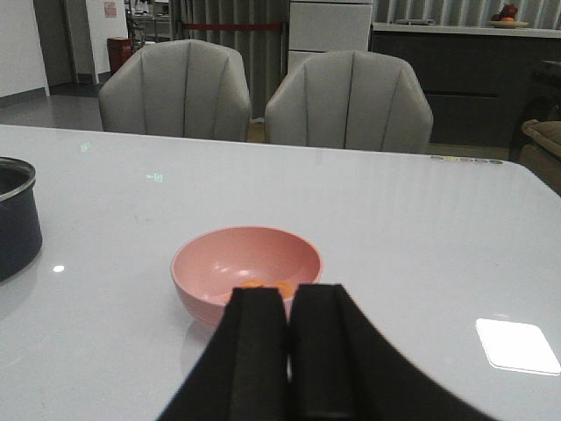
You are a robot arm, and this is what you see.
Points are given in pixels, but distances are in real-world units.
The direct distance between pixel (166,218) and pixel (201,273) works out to 17 centimetres.
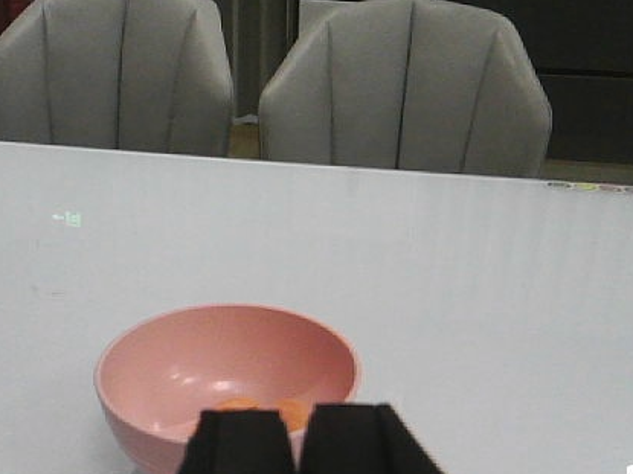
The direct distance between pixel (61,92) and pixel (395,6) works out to 63 centimetres.
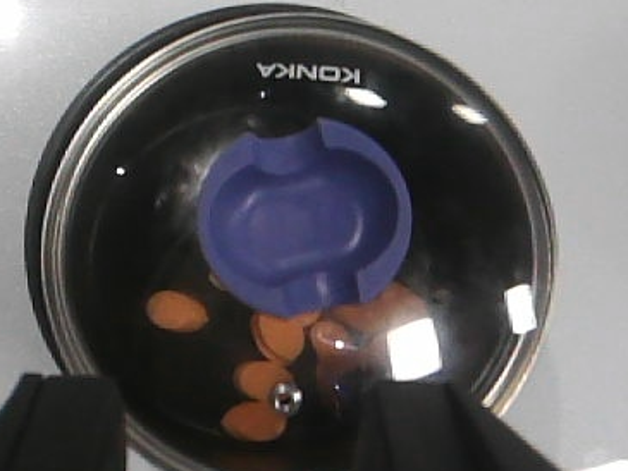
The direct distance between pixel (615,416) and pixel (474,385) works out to 13 centimetres.
